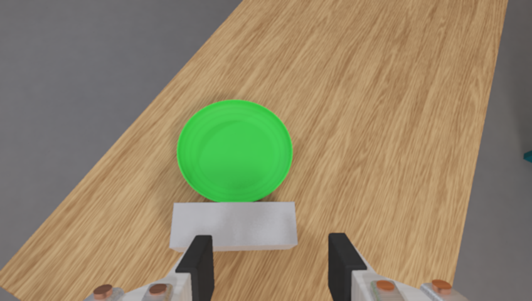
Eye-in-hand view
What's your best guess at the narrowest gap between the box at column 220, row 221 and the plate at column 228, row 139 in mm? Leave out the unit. 8
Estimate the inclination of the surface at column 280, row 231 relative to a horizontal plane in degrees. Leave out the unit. 0
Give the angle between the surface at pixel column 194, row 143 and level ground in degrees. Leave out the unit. 21
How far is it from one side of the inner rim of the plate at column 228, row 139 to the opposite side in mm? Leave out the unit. 183
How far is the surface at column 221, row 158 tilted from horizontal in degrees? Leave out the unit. 0
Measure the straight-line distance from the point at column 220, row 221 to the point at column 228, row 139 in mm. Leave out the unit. 166
